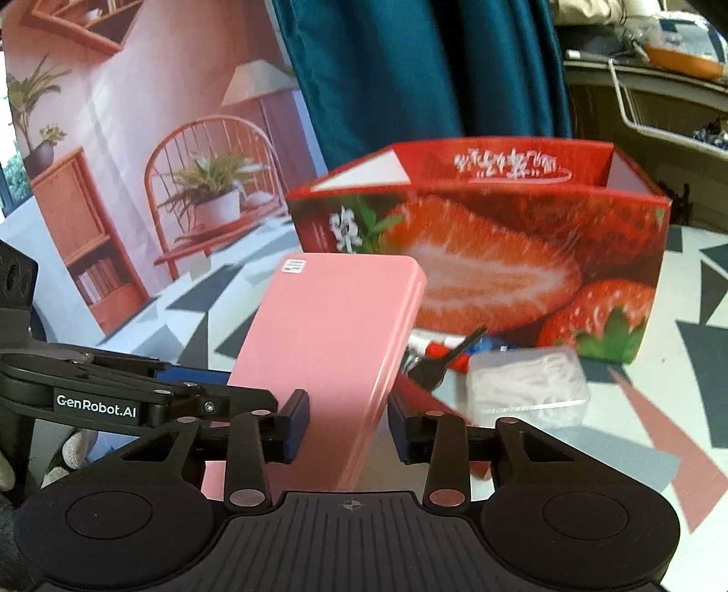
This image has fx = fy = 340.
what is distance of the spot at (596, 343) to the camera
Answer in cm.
~20.2 cm
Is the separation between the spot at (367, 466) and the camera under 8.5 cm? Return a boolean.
false
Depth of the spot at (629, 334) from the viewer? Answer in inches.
~7.1 in
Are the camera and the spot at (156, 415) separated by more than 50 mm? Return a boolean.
true
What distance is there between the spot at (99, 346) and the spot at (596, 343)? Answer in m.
~0.630 m
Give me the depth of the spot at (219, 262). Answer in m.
~0.581 m
